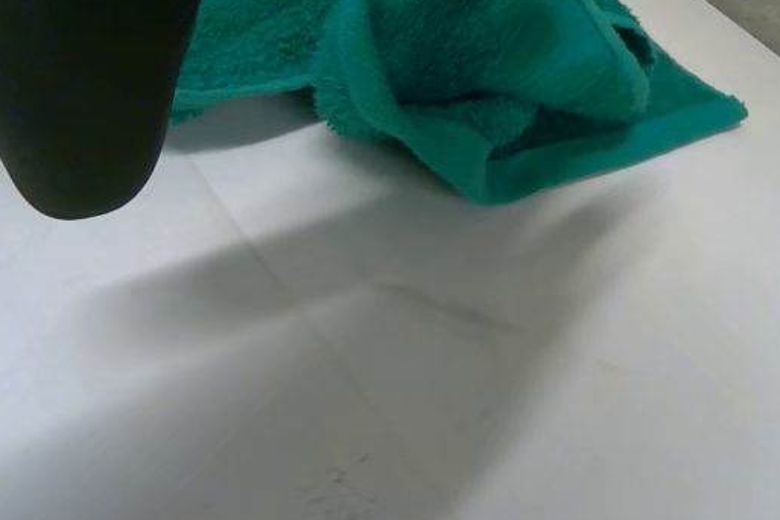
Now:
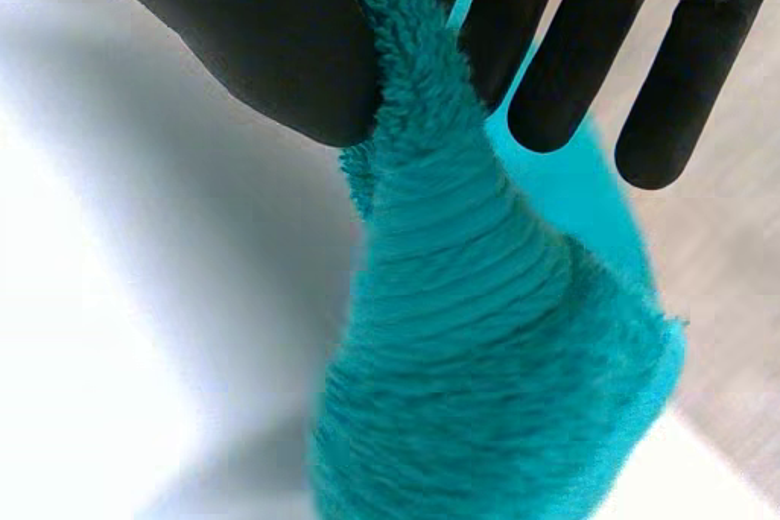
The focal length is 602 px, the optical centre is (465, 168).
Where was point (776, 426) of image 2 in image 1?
out of view
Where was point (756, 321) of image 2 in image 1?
out of view
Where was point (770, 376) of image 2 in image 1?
out of view
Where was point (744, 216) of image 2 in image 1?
out of view
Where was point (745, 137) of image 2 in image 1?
out of view
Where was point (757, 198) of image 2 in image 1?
out of view
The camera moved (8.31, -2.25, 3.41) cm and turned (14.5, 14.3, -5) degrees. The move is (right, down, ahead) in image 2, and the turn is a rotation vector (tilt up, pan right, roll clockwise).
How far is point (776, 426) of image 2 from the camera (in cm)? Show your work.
Match in image 1: out of view, so can't triangulate
Depth by eye ≈ 50.6 cm
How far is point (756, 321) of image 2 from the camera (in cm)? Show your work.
Match in image 1: out of view, so can't triangulate
Depth by eye ≈ 50.8 cm
